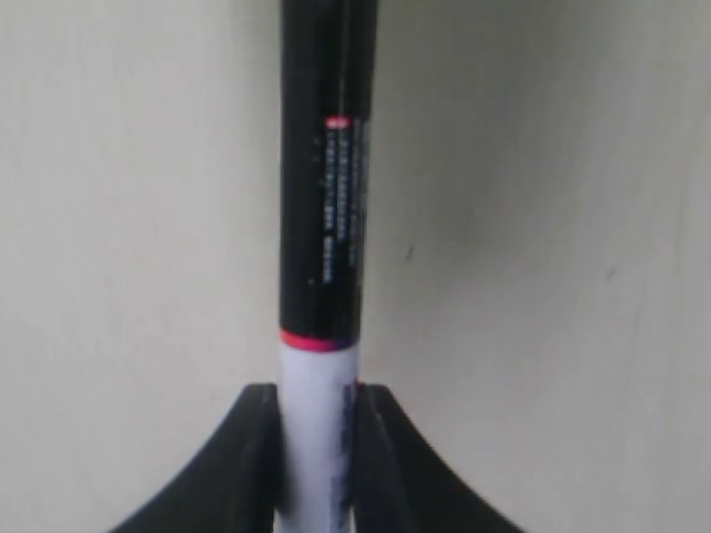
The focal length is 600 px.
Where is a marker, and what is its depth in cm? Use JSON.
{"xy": [326, 33], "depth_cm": 7.9}
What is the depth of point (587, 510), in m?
0.159
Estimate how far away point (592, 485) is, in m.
0.155
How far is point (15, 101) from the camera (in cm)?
15.1
